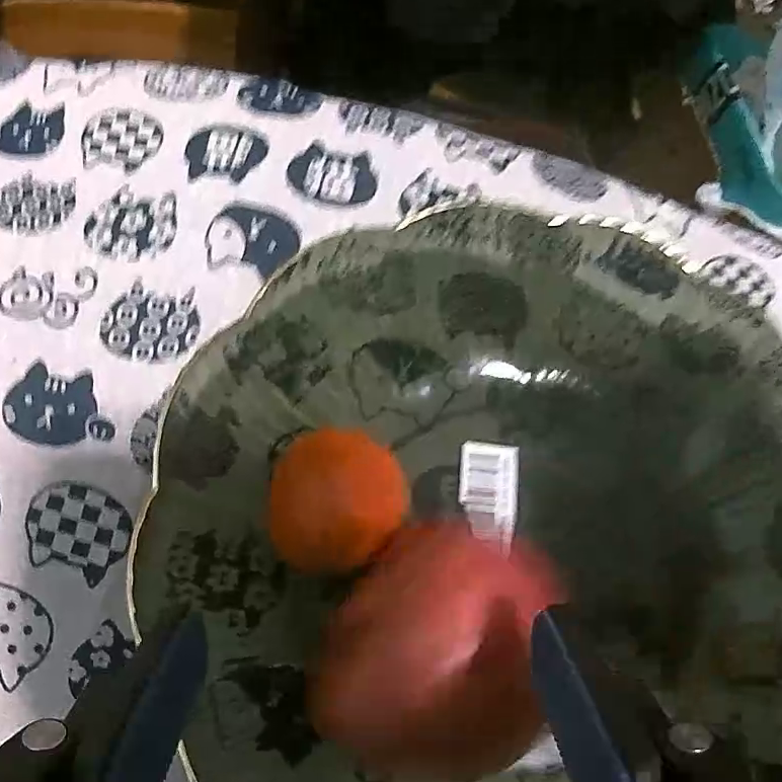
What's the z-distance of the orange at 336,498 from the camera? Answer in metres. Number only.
0.171
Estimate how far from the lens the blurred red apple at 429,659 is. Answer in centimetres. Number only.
13.6
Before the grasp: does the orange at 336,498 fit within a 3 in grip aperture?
yes
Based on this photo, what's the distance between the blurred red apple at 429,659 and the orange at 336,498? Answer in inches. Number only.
2.1
